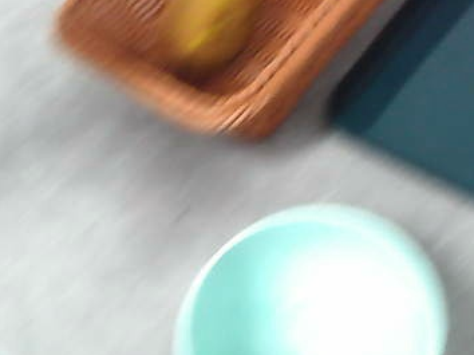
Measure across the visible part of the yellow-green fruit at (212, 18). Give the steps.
Physical span ≈ 5.7 cm
Edge pixels: (165, 7), (250, 28)
Span in the image = √((250 - 165)² + (28 - 7)²) = 88 px
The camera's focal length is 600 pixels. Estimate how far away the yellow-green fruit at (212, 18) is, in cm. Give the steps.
Depth = focal length · physical span / span in the image = 600 · 5.7 / 88 = 38.9 cm
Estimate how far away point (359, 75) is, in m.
0.385
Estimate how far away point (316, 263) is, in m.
0.328
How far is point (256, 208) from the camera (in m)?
0.372
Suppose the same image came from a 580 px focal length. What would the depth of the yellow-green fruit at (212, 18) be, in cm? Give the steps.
Depth = focal length · physical span / span in the image = 580 · 5.7 / 88 = 37.6 cm
